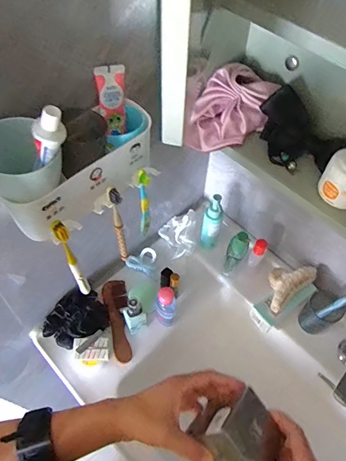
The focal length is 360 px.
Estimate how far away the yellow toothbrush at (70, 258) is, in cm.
47.9
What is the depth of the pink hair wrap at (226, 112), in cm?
51.2
